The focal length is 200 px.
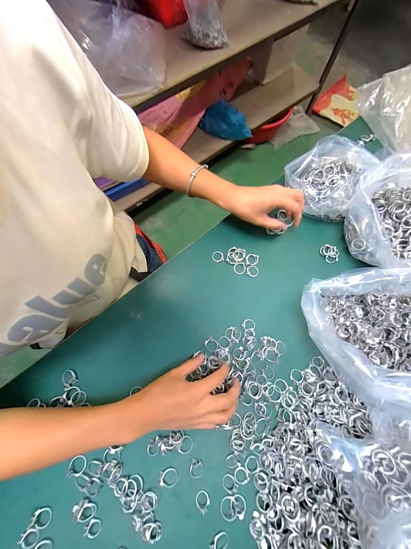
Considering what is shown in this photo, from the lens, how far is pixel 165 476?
0.283 meters

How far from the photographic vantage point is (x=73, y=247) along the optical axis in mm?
201

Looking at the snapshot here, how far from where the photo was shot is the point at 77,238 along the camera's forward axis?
202 millimetres

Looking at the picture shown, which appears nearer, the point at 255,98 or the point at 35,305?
the point at 35,305

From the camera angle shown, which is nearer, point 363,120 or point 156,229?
point 363,120

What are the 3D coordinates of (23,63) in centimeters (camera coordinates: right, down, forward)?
(-12.2, -14.1, 13.3)

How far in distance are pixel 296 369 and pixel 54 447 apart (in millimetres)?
338

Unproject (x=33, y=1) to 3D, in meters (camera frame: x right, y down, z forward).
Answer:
(-0.116, -0.184, 0.134)

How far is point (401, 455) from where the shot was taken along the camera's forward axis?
0.223 m

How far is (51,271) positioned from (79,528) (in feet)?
1.150

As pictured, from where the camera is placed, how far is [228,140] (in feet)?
3.530

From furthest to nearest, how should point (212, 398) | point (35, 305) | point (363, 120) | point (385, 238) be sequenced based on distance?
point (363, 120), point (385, 238), point (212, 398), point (35, 305)

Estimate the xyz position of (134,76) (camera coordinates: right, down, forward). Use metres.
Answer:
(-0.234, -0.646, 0.649)

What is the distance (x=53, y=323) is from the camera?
233 mm

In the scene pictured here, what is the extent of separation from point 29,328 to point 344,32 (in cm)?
159.0

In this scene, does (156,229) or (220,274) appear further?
(156,229)

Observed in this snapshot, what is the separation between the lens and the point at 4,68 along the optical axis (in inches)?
5.04

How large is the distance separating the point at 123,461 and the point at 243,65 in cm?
161.5

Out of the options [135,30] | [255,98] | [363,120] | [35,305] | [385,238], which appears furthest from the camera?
[255,98]

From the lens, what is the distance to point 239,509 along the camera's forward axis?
0.275m

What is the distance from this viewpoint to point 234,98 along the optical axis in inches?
44.20

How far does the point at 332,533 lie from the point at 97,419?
0.297m

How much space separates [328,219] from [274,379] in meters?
0.318
